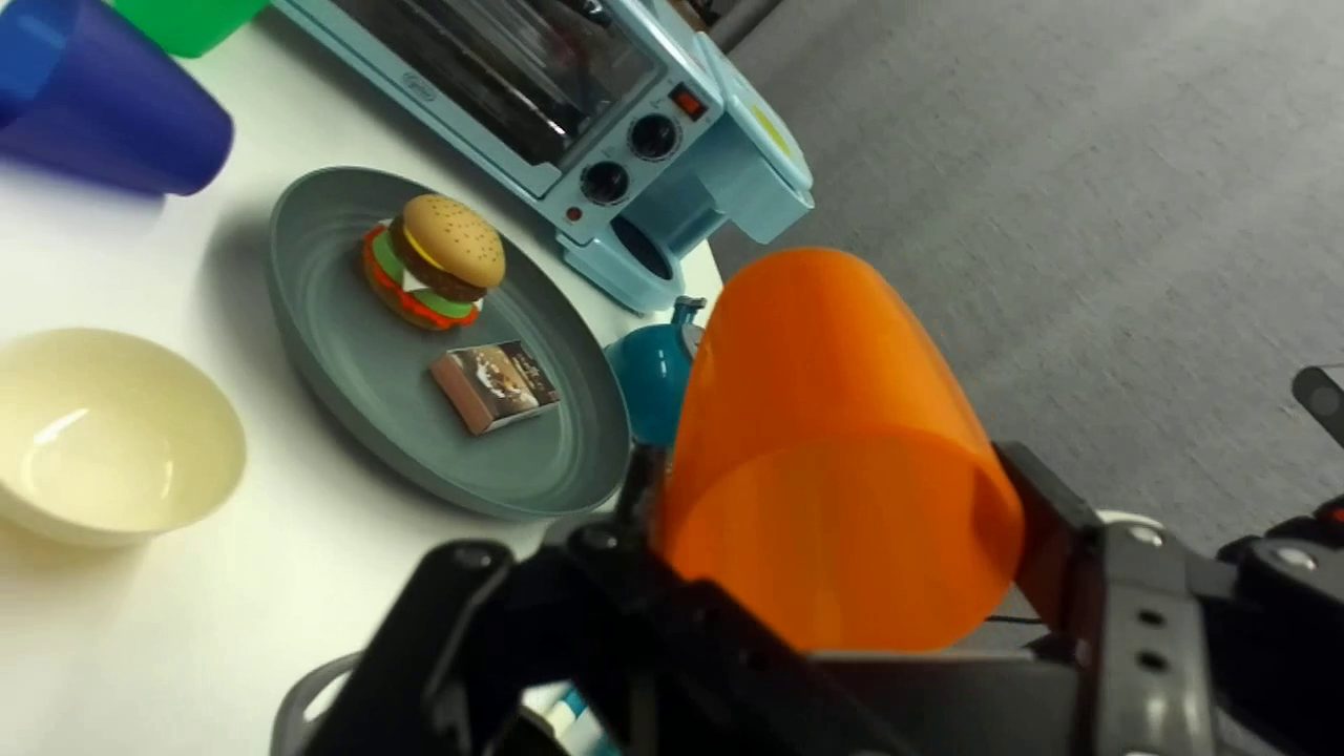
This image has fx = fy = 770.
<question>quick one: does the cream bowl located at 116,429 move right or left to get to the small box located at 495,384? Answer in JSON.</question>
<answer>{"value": "right"}</answer>
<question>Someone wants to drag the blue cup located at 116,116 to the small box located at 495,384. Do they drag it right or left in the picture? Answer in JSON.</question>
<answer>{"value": "right"}</answer>
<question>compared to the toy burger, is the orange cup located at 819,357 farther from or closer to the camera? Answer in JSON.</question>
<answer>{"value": "closer"}</answer>
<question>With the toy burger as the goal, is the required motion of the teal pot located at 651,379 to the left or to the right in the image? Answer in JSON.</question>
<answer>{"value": "left"}</answer>
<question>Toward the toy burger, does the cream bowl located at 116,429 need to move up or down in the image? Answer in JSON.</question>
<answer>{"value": "up"}</answer>
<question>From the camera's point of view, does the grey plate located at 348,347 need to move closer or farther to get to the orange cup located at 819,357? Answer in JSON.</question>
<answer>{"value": "closer"}</answer>
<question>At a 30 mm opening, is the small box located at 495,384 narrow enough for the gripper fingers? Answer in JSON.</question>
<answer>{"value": false}</answer>
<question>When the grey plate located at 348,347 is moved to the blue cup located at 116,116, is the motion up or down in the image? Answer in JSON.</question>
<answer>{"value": "up"}</answer>
